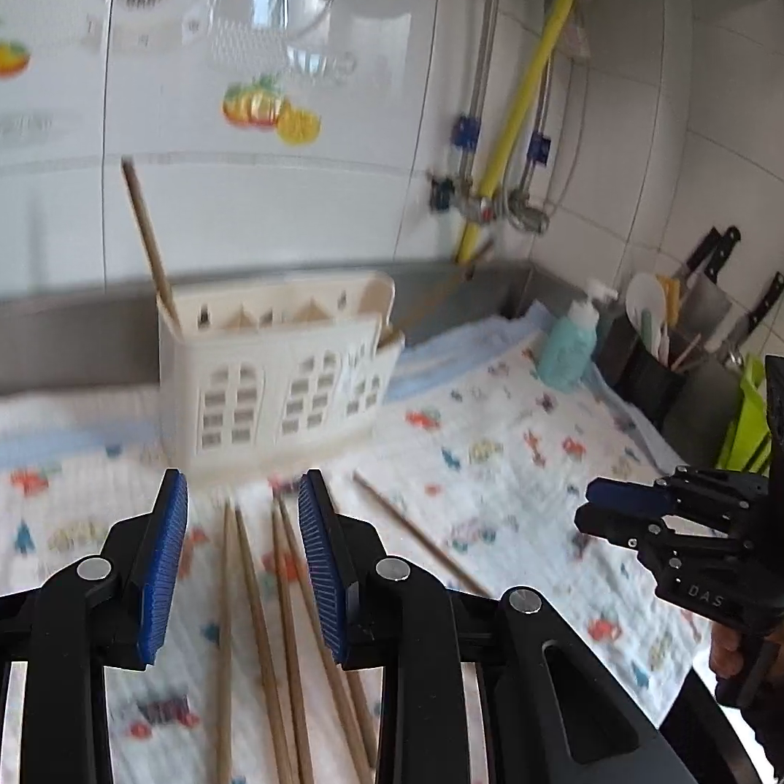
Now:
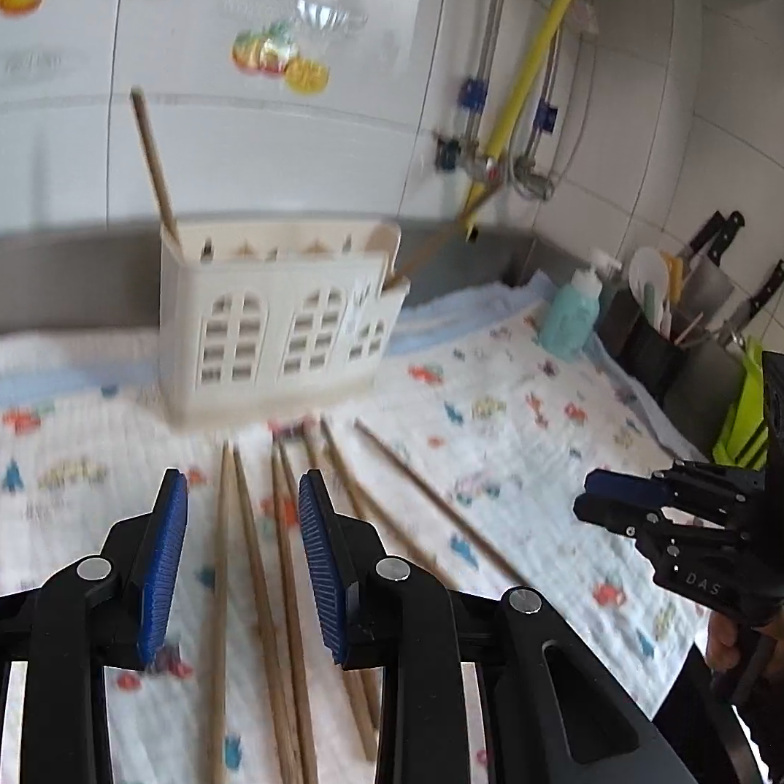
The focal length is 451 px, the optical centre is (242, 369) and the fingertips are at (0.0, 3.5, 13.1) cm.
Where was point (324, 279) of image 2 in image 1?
[318, 345]
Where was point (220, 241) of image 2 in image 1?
[216, 308]
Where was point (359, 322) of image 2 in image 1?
[355, 379]
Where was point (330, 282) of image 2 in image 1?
[324, 347]
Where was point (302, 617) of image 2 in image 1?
[302, 666]
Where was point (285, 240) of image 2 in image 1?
[280, 301]
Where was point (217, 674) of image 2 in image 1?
[223, 723]
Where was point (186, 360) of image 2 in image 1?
[186, 424]
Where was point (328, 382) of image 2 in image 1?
[326, 437]
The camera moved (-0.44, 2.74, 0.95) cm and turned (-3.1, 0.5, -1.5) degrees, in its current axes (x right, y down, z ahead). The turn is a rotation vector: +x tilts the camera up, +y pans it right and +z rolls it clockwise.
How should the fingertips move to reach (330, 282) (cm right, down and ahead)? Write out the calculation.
Match in image 1: (324, 347)
Lens distortion: small
Without the rotation = (324, 347) rotated by (3.1, -0.5, 1.5) degrees = (321, 325)
Disparity in y = 325 - 282 = 43 px
Pixels from centre = 325 - 369 = -44 px
Depth = (focal length * move down - pixels from centre * move ahead) / disparity = (451 * 2.74 - (-44) * 0.95) / 43 = (1235.74 - (-41.8)) / 43 = 1277.54 / 43 = 29.7 cm
Right of the camera: about 6.0 cm
Down from the camera: about -5.9 cm
Offset = (right, down, depth) - fingertips = (6.0, -5.9, 29.7) - (0.0, 3.5, 13.1) = (6.0, -9.4, 16.6) cm
Would closing now pinch that exact spot? no
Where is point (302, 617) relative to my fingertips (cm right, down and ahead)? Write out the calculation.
Match in image 1: (302, 666)
Lens distortion: too large to triangulate
Depth: about 22.8 cm
Right of the camera: about 3.5 cm
Down from the camera: about 14.2 cm
Offset = (right, down, depth) - fingertips = (3.5, 14.2, 22.8) - (0.0, 3.5, 13.1) = (3.5, 10.7, 9.7) cm
Would closing now pinch that exact spot? no
